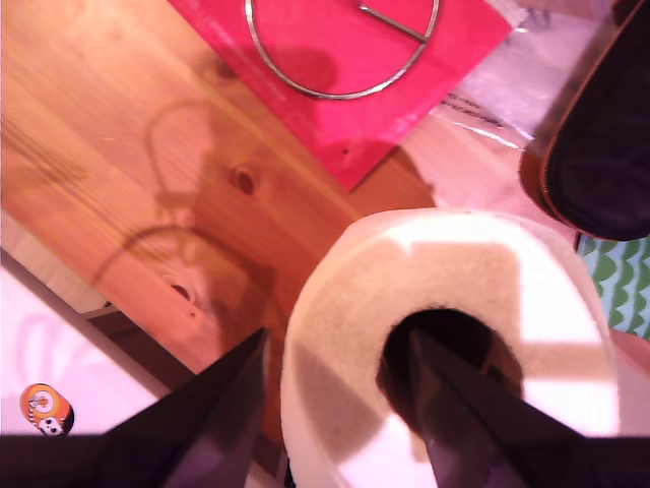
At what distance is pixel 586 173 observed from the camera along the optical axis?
27.5cm

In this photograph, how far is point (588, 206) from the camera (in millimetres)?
275

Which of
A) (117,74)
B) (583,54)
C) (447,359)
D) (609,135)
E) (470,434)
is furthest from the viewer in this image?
(117,74)

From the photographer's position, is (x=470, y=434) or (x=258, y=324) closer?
(x=470, y=434)

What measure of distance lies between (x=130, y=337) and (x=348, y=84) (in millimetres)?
254

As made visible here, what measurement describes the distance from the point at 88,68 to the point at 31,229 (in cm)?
13.0

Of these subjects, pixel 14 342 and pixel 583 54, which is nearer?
pixel 583 54

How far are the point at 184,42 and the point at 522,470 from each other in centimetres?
35.2

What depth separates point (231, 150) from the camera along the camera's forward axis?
34.2cm

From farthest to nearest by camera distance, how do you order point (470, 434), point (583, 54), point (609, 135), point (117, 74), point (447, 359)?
point (117, 74) > point (583, 54) > point (609, 135) > point (447, 359) > point (470, 434)

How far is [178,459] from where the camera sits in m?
0.073

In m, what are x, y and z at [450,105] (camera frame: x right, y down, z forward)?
(0.084, -0.100, 0.325)

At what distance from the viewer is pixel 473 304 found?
118 millimetres

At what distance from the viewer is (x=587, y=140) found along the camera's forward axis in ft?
0.901

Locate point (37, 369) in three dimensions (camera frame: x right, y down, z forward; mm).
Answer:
(-226, 94, 354)

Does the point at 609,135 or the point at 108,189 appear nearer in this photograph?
the point at 609,135

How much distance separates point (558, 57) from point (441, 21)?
8.3 cm

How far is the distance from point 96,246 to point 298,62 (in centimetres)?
20.6

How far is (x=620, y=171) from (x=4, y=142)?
42.8 centimetres

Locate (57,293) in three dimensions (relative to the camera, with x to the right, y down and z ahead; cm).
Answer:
(-21.4, 3.6, 36.0)

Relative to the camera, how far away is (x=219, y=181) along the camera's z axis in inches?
13.57

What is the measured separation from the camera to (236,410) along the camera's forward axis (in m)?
0.099

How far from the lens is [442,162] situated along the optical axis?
0.330 meters
